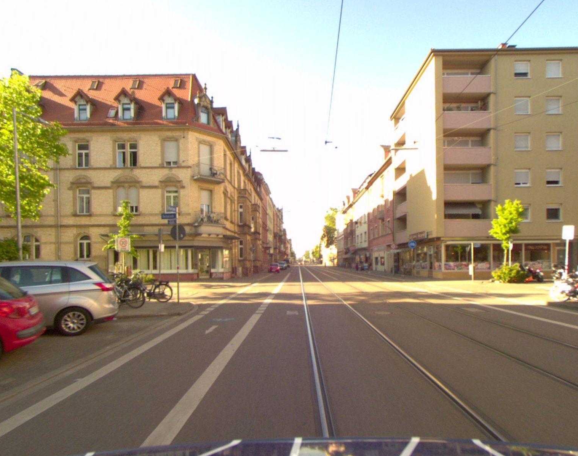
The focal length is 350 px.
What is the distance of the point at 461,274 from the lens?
26.8 metres

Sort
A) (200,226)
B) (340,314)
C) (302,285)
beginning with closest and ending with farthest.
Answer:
(340,314) < (302,285) < (200,226)

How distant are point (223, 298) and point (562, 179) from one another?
89.6 feet

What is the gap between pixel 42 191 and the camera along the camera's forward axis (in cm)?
1623

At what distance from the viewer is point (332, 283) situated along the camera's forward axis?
79.7 feet

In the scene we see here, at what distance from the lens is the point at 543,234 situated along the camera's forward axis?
26143mm

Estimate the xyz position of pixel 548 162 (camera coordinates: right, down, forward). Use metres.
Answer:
(19.85, -4.92, 26.60)

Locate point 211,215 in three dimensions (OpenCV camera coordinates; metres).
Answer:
(-6.18, -0.95, 28.37)

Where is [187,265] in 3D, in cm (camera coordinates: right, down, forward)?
(-936, 358, 3225)

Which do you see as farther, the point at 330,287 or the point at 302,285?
the point at 302,285

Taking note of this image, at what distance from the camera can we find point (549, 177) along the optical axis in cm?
2666

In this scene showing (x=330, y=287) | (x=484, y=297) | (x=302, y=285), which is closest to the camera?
(x=484, y=297)

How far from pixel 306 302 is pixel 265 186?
5310cm

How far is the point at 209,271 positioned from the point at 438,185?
20.4 meters

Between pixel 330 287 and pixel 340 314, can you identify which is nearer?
pixel 340 314

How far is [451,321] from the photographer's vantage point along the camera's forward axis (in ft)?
29.7

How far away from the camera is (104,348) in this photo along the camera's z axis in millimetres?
6938

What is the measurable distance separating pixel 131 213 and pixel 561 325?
2852 cm

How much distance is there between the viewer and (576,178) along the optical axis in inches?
1041

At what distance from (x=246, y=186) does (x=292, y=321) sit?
3570cm

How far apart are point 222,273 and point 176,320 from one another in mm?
19288

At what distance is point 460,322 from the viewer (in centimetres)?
888

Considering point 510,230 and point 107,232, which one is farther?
point 107,232
